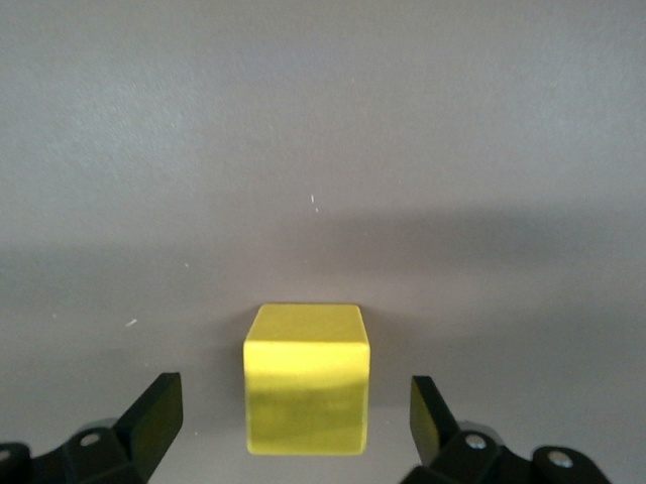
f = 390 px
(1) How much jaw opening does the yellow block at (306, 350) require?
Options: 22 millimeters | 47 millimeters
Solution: 47 millimeters
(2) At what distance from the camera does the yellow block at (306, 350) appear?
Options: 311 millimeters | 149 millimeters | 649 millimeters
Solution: 149 millimeters
